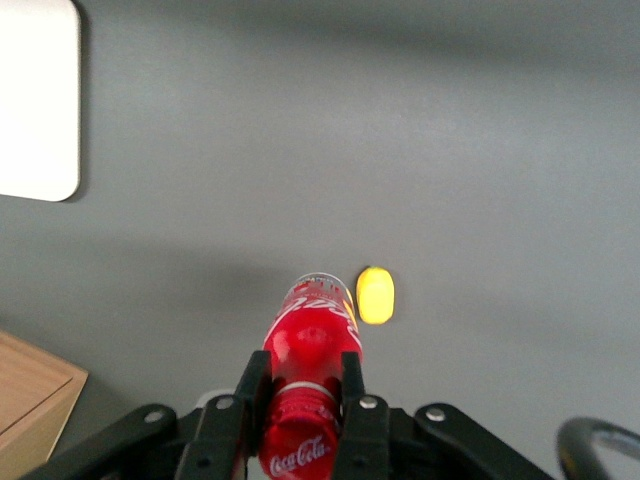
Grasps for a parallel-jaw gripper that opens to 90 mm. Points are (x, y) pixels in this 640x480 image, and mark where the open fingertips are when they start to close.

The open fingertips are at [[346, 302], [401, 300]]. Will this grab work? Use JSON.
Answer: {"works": true}

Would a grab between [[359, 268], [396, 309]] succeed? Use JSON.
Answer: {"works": true}

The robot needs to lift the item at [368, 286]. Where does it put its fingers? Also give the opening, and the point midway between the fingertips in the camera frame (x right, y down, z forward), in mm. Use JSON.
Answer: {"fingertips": [[348, 293], [398, 290]], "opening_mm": 70, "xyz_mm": [68, 73, 540]}

